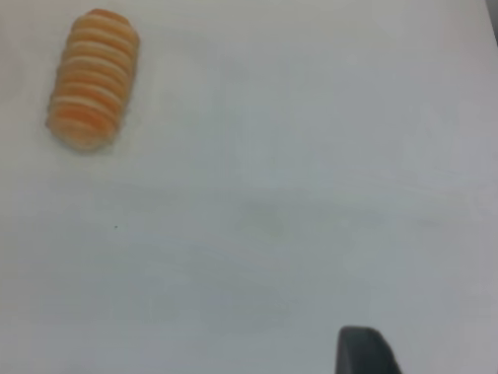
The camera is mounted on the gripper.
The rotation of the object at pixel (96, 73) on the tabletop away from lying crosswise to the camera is 87°.
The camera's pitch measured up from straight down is 35°.
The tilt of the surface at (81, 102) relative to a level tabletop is 9°.
